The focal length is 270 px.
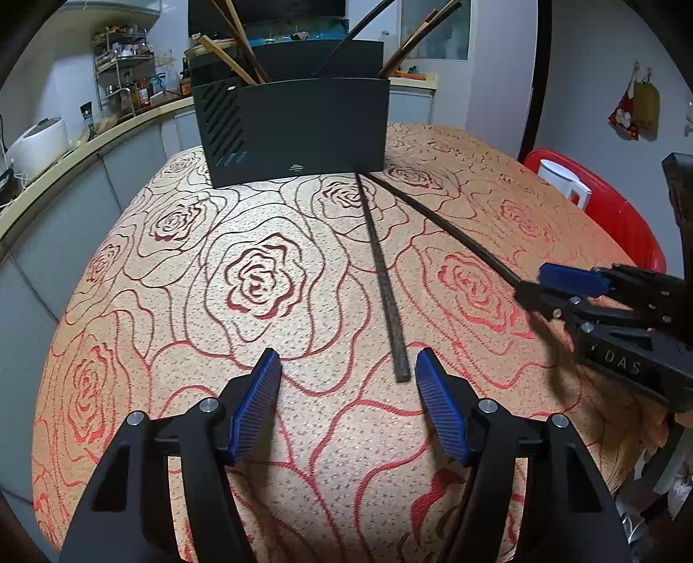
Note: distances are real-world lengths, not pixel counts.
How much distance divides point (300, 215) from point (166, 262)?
0.122 metres

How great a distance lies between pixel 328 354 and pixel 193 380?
0.239 ft

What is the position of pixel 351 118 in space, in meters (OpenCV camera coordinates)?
(0.006, -0.178, 0.242)

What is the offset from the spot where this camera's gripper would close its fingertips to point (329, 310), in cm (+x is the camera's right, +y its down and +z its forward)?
(-0.9, -2.2, 2.0)

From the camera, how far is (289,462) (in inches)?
3.65

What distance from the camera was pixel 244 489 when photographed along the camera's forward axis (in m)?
0.082

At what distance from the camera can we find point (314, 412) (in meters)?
0.110

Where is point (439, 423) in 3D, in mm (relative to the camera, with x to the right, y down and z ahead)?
(33, 48, 82)

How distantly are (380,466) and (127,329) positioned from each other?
0.172 m

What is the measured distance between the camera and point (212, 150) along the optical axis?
9.43 inches

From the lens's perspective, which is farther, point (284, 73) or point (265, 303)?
point (284, 73)

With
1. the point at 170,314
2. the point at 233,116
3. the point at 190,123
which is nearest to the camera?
the point at 170,314

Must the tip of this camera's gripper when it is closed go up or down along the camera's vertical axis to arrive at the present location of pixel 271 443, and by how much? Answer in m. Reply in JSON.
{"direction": "down", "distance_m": 0.033}

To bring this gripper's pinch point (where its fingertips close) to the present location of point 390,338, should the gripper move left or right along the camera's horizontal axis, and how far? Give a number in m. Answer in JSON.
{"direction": "right", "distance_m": 0.024}

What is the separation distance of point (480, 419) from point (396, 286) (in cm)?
10.5

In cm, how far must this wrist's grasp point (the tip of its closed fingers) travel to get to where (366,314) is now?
3.0

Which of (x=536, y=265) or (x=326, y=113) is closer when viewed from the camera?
(x=536, y=265)

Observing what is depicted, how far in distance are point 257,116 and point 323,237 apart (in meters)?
0.158

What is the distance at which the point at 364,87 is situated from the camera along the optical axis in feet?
0.709

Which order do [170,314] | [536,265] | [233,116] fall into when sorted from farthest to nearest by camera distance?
[233,116] → [536,265] → [170,314]

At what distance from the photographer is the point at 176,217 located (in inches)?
9.06

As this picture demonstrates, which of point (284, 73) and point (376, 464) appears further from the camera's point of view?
point (284, 73)

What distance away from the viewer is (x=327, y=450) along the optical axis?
9.7 cm

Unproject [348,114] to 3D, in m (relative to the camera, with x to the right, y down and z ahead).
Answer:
(0.002, -0.181, 0.237)

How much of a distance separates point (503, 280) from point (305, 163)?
0.766ft

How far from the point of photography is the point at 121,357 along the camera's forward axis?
0.389 feet

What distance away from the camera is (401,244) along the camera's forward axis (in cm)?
19.5
